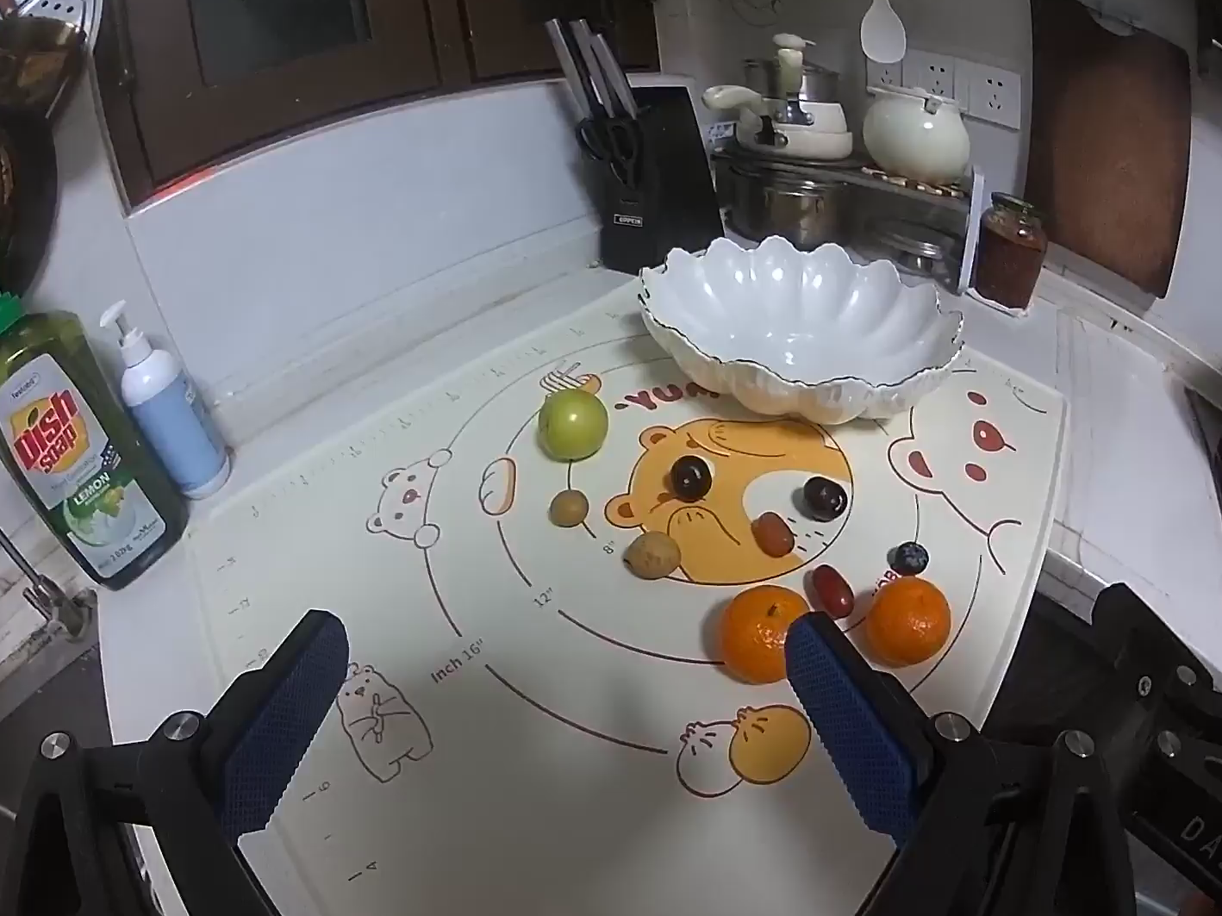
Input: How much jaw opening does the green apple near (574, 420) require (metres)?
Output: My estimate is 0.047 metres.
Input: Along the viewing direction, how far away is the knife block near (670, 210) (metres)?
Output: Estimated at 0.571 metres.
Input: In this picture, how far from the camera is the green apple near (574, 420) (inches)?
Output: 13.7 inches, roughly.
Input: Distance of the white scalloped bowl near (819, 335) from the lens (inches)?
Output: 18.2 inches.
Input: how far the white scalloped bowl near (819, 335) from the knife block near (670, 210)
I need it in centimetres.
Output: Just about 24.0 centimetres.
